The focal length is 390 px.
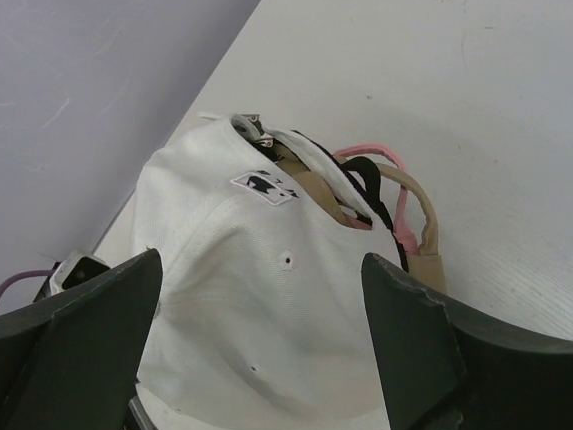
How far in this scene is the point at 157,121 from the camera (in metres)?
0.67

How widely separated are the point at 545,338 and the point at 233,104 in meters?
0.56

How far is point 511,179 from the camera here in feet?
1.21

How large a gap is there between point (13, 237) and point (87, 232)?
119 millimetres

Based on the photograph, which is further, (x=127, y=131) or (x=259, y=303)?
(x=127, y=131)

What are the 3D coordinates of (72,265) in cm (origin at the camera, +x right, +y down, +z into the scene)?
(-23.0, 5.4, 41.3)

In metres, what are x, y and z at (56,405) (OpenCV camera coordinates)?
(-0.047, 0.039, 0.078)

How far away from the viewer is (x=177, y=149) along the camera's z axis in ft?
0.74

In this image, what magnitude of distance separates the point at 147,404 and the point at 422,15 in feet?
2.02

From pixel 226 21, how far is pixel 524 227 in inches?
20.95

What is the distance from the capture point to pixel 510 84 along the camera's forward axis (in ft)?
1.28

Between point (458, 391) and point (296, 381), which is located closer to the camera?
point (458, 391)

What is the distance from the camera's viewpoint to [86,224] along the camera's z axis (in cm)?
70.5

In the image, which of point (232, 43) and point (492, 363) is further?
point (232, 43)

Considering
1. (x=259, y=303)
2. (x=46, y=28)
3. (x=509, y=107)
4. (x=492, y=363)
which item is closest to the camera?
(x=492, y=363)

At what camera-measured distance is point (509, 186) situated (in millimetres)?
369

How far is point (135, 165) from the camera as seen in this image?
2.286 feet

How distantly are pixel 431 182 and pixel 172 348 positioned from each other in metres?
0.32

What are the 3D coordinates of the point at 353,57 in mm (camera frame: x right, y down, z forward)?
(84, -197, 492)

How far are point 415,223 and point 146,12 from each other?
1.537 ft

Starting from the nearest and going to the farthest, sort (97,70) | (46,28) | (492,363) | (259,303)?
(492,363) → (259,303) → (46,28) → (97,70)

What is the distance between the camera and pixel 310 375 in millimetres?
195

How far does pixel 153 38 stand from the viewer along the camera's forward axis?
580 millimetres
